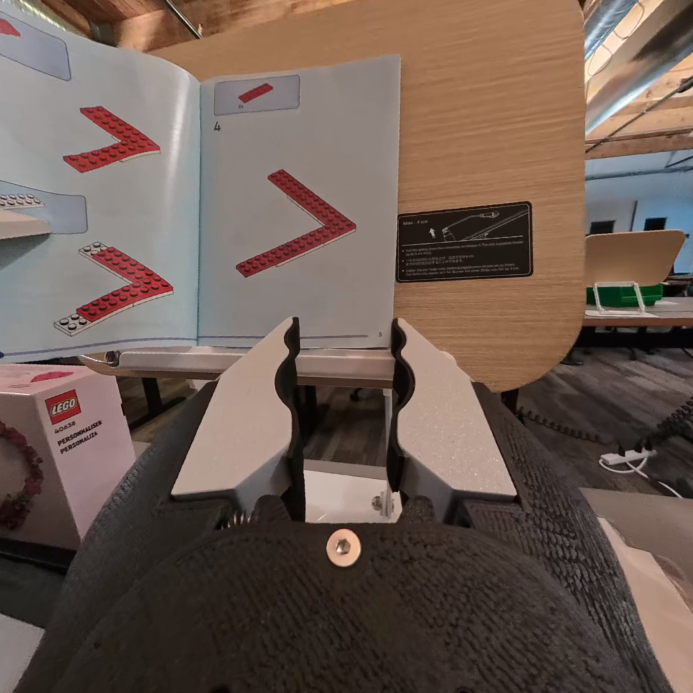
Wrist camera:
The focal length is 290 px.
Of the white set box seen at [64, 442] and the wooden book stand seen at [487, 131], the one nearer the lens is the wooden book stand.
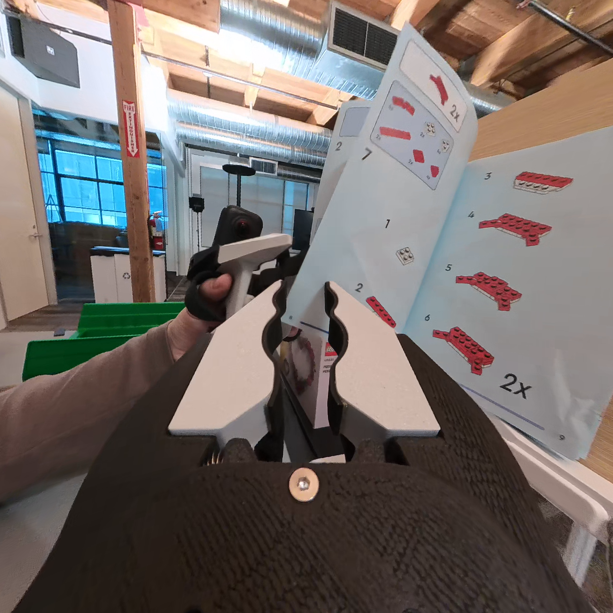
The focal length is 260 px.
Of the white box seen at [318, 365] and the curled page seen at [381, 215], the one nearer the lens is the curled page.
